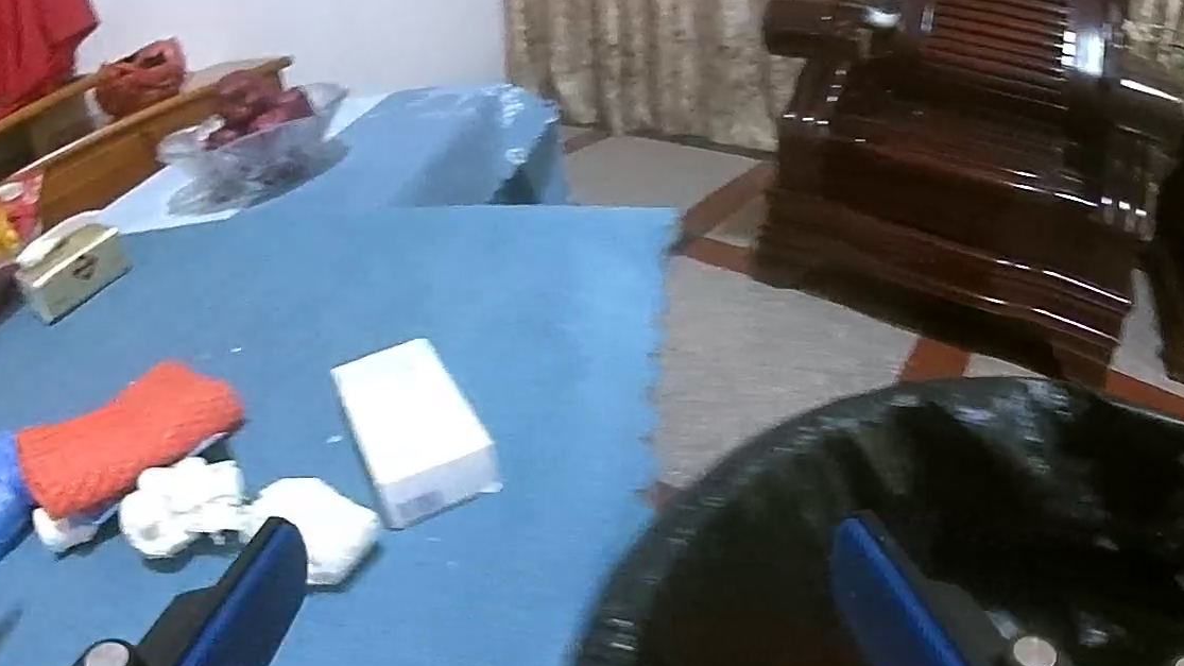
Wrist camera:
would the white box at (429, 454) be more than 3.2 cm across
Yes.

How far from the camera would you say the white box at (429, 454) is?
That's 29.4 cm.

